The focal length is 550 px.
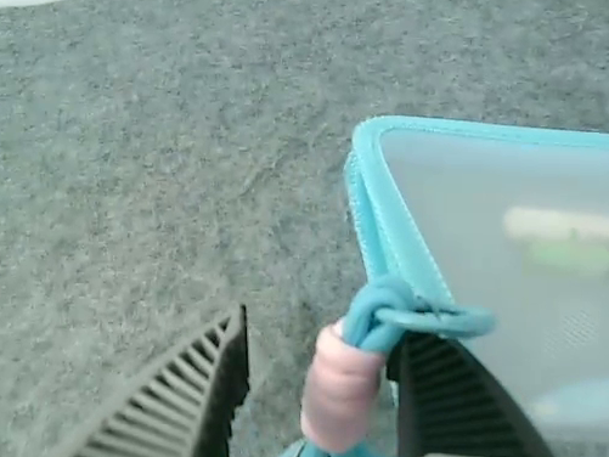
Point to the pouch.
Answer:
(464, 207)

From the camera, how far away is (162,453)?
8.1 cm

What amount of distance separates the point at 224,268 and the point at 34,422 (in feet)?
0.308

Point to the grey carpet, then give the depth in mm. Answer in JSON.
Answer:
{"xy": [102, 157], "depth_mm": 286}

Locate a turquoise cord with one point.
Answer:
(412, 317)

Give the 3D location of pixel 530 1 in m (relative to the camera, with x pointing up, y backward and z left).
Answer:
(0.136, -0.331, -0.136)

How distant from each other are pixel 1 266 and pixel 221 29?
186mm

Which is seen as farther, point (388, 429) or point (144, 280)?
point (144, 280)

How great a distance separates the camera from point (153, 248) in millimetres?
252

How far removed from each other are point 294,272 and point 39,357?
11.0 centimetres

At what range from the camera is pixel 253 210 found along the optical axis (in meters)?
0.259

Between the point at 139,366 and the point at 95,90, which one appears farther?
the point at 95,90

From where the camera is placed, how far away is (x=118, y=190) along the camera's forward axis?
0.273 metres

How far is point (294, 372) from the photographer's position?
0.697 ft

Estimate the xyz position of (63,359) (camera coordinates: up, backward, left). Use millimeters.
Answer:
(-53, -224, 98)

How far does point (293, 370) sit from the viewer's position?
21.3cm

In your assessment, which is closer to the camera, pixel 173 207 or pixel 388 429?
pixel 388 429

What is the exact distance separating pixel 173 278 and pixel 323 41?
6.75 inches

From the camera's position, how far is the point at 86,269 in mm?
248

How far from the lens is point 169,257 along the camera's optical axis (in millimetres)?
248
